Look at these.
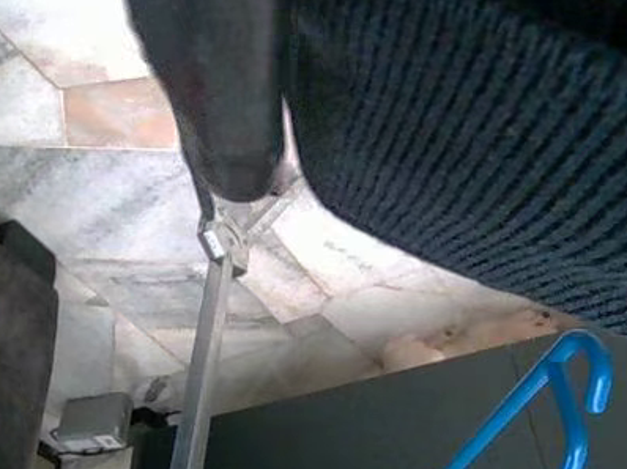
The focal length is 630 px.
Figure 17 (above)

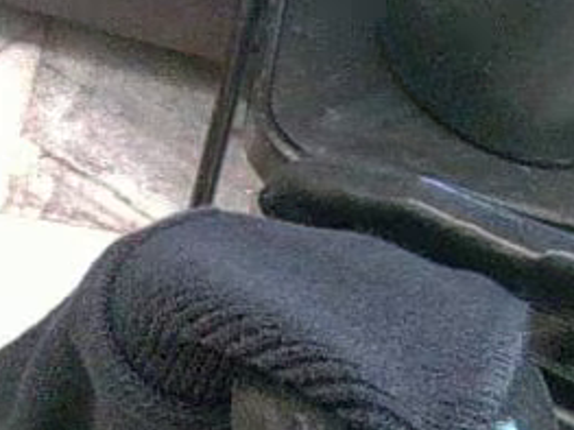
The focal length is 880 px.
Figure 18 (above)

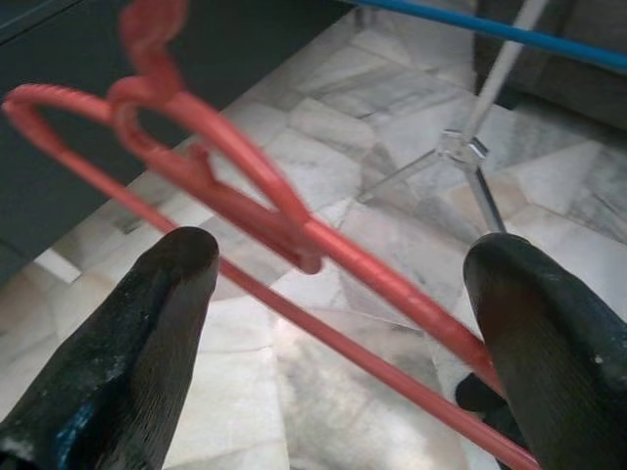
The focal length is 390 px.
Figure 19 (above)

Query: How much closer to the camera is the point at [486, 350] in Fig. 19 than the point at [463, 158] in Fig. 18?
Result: 55.4cm
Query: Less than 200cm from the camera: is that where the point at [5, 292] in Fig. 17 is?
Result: yep
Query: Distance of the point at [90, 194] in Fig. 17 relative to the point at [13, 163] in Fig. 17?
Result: about 13.1cm
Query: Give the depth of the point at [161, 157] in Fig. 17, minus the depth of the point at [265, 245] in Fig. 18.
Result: 89.7cm
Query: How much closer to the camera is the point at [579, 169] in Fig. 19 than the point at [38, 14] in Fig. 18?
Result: 20.1cm
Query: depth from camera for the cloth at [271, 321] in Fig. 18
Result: about 7.9cm
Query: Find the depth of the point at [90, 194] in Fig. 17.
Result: about 104.0cm
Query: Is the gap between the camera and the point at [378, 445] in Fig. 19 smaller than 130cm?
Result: yep
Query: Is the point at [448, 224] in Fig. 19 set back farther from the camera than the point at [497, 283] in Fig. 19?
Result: yep
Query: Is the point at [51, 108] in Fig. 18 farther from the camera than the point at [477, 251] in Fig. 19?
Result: yep
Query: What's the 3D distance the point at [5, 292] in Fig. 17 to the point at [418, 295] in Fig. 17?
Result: about 76.7cm
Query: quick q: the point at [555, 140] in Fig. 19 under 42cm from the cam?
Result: nope
